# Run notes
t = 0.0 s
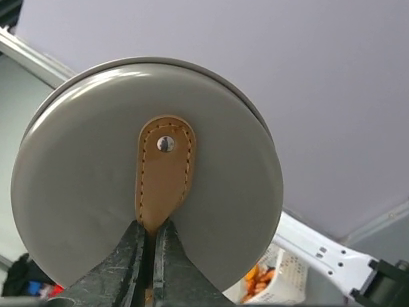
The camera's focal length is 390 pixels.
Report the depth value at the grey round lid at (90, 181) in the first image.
13.5 cm or so.
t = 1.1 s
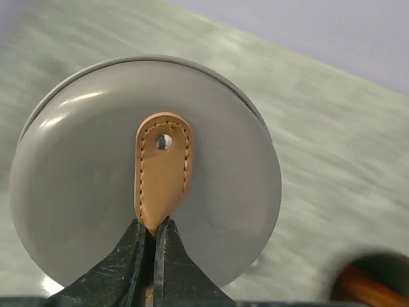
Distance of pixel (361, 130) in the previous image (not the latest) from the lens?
It's 74.5 cm away.
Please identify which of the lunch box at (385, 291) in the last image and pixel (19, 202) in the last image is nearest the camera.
Pixel (19, 202) in the last image, it seems.
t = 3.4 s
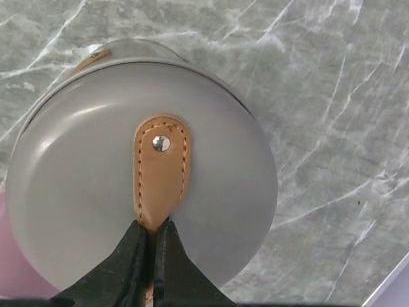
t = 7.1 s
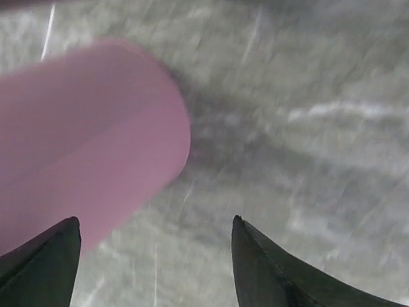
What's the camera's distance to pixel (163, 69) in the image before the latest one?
Approximately 13.4 cm.
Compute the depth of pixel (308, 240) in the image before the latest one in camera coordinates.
It's about 39.4 cm away.
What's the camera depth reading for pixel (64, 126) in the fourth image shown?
I'd say 16.6 cm.
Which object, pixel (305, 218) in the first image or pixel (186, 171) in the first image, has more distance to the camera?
Pixel (305, 218) in the first image.
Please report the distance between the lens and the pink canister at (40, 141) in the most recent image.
Around 15.5 cm.
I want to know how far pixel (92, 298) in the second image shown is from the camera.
It's about 7.3 cm away.
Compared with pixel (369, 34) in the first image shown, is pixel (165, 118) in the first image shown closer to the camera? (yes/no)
yes
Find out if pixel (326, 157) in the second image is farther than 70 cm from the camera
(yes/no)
no
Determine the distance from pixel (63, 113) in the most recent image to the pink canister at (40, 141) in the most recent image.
approx 2.0 cm
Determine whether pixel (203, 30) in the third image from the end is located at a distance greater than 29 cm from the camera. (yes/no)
yes
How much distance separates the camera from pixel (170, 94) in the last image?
22.3 cm, roughly.
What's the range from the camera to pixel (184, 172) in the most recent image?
About 25.6 cm from the camera.
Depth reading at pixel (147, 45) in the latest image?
It's 22.9 cm away.
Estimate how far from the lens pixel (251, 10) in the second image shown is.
Maybe 62.0 cm.
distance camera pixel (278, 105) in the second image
Roughly 60.6 cm.
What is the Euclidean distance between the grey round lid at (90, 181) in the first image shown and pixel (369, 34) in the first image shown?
About 61.2 cm, straight-line.
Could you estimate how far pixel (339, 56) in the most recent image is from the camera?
The camera is 18.3 cm from pixel (339, 56) in the most recent image.
